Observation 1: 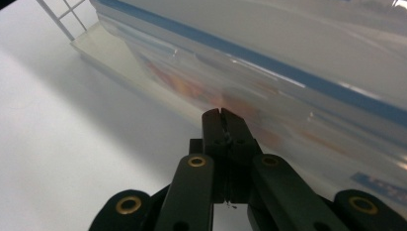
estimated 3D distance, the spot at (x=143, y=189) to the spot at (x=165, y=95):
0.072 m
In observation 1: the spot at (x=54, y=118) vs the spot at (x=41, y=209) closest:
the spot at (x=41, y=209)
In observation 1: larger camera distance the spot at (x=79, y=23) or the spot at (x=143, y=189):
the spot at (x=79, y=23)
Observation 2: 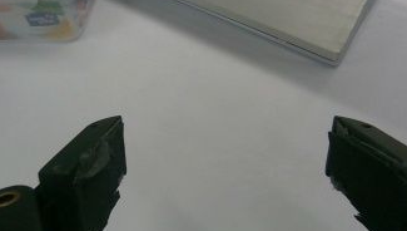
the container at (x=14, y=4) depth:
0.245 m
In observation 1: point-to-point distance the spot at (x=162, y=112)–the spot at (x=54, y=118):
0.094 m
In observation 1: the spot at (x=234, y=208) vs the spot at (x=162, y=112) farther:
the spot at (x=162, y=112)
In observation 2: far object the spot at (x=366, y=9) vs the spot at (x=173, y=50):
the spot at (x=173, y=50)
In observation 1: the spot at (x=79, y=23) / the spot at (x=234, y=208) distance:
0.256 m
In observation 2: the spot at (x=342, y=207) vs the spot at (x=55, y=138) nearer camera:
the spot at (x=342, y=207)
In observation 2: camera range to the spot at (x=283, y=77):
0.253 m
